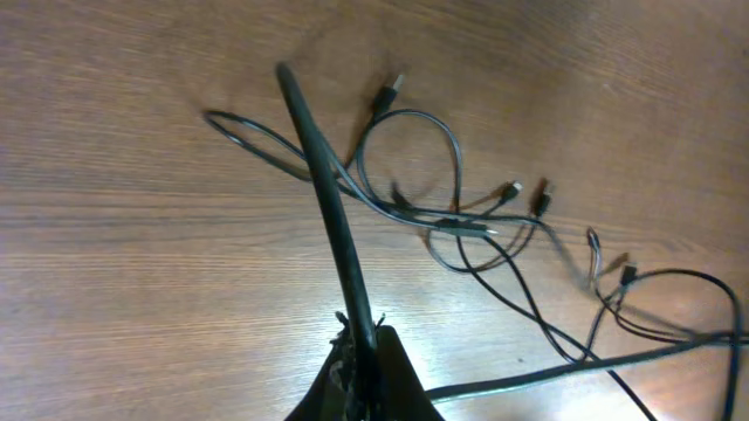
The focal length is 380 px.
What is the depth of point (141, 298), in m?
0.236
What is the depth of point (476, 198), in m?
0.337
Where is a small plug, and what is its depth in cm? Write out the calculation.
Pixel: (389, 91)
Edge pixels: (374, 117), (398, 74)
Size in pixels = √((398 − 374)² + (117 − 74)²) = 49 px
Real size ≈ 3.6 cm
Distance = focal length × real size / size in pixels = 380 × 3.6 / 49 = 27.9 cm
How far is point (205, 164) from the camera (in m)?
0.233
